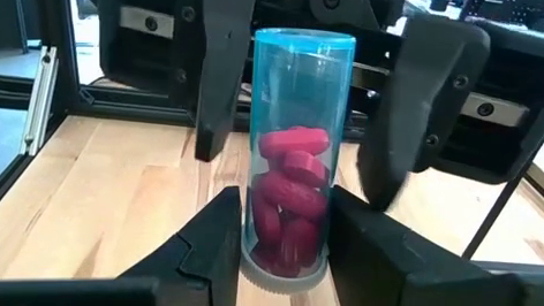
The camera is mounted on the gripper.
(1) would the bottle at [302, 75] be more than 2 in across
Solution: no
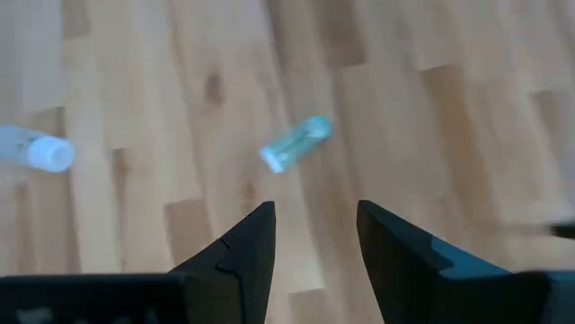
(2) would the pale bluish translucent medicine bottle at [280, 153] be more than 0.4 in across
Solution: yes
